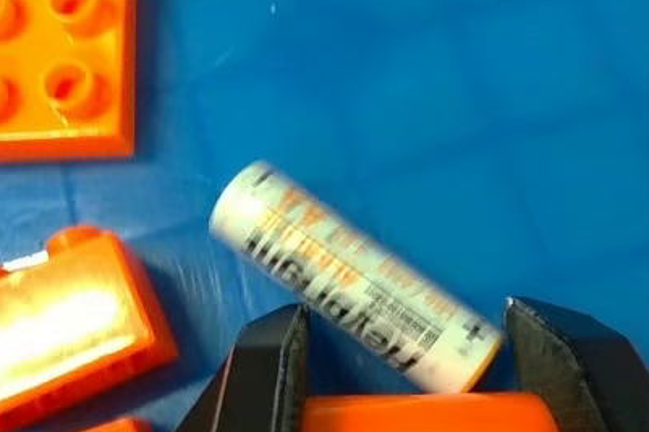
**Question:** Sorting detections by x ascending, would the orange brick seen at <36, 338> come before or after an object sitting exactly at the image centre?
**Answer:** before

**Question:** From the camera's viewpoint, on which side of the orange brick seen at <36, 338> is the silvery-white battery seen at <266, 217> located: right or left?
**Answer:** right

